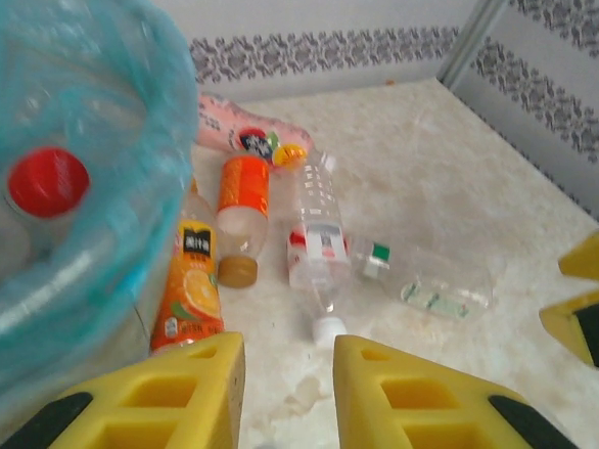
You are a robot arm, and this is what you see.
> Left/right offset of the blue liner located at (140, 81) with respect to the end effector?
Best guess: 0.078 metres left.
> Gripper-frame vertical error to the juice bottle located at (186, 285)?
You'd move 0.145 metres down.
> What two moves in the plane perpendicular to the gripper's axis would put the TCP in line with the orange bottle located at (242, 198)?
Move 0.051 metres left and 0.112 metres down.
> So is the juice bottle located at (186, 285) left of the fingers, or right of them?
Should be left.
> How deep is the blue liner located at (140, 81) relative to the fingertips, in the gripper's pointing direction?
Still 0.145 metres.
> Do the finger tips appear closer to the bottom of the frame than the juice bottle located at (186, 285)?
Yes.
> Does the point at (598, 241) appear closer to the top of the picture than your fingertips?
Yes.
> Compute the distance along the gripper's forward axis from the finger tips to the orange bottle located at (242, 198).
0.326 metres from the fingertips.
